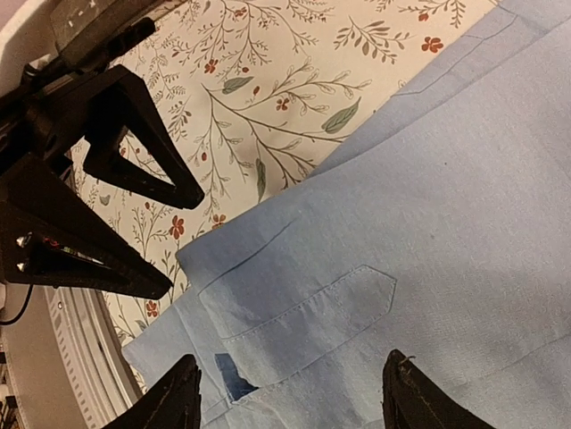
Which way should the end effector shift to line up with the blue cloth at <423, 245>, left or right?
Right
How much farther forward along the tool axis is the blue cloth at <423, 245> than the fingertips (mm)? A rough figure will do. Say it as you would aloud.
Sixty-seven millimetres
